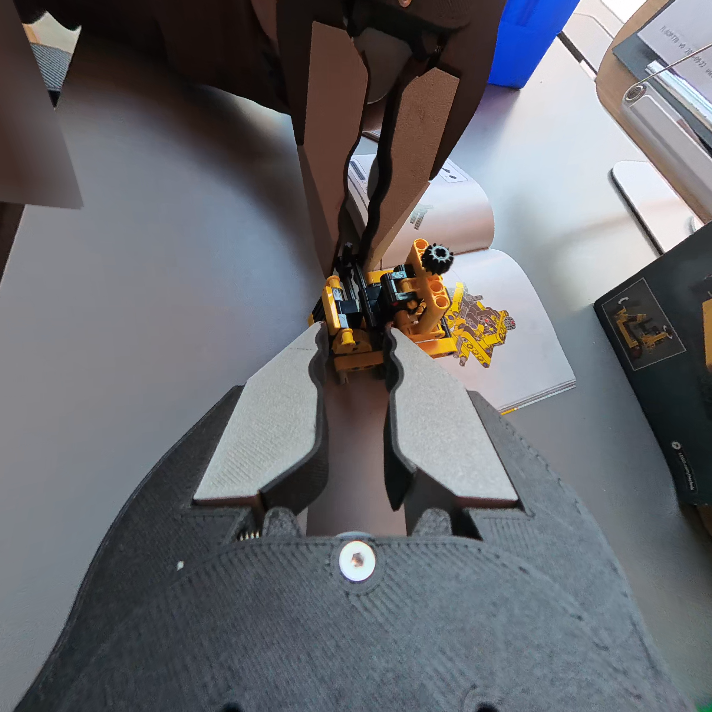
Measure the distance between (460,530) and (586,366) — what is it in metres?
0.20

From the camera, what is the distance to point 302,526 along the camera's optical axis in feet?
0.46

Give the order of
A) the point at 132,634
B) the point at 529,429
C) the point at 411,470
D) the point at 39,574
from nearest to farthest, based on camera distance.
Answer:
the point at 132,634
the point at 411,470
the point at 39,574
the point at 529,429

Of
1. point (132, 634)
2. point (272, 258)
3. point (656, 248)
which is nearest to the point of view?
point (132, 634)

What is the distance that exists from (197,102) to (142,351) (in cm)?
23.5

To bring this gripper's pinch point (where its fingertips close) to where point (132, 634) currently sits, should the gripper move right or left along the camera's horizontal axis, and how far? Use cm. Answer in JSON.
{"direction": "left", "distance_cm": 3.1}

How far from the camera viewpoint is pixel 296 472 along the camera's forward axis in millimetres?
68

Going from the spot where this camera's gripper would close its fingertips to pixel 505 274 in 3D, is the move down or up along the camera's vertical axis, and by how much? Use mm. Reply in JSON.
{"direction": "up", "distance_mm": 47}

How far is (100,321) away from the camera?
0.550 feet

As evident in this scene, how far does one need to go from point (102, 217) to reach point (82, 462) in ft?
0.51

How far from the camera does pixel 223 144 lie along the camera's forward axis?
0.24 m

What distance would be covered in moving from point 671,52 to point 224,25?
319 millimetres

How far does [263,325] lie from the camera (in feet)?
0.60

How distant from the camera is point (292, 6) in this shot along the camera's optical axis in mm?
113

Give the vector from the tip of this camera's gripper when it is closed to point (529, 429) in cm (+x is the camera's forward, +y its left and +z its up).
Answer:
(2.7, -10.5, -5.8)

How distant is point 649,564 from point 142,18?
1.597 feet

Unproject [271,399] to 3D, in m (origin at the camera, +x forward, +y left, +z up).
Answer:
(0.090, 0.025, -0.013)

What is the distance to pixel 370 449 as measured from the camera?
16.2cm

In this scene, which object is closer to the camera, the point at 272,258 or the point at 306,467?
the point at 306,467

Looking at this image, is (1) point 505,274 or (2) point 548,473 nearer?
(2) point 548,473

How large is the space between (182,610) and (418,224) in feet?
0.73

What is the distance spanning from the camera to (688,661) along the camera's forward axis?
0.14 m

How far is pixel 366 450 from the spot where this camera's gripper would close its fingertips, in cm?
6.6

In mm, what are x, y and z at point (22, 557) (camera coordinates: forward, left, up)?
(123, 137, -83)

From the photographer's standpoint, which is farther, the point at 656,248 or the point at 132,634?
the point at 656,248

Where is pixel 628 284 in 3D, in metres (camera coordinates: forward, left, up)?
(0.206, -0.188, 0.049)

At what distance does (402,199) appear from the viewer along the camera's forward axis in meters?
0.15
